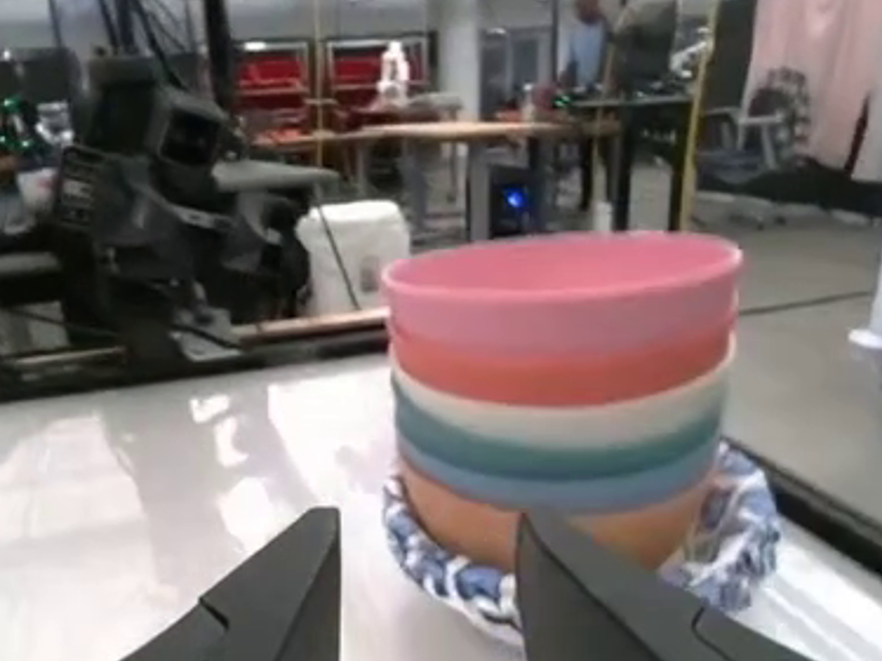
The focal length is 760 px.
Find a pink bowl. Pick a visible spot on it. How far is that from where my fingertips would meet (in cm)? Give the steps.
Where the fingertips would meet: at (425, 543), depth ≈ 10.9 cm
Pink bowl: at (629, 290), depth ≈ 26.0 cm
Forward = object depth - fingertip depth = 26.0 - 10.9 = 15.1 cm
Right of the fingertips ≈ 8.4 cm
Down from the fingertips ≈ -6.1 cm
Straight-line distance = √(forward² + right² + down²) = √(15.1² + 8.4² + (-6.1)²) = 18.3 cm
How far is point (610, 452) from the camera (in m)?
0.28
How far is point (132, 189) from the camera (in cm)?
54.8
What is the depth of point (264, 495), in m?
0.55
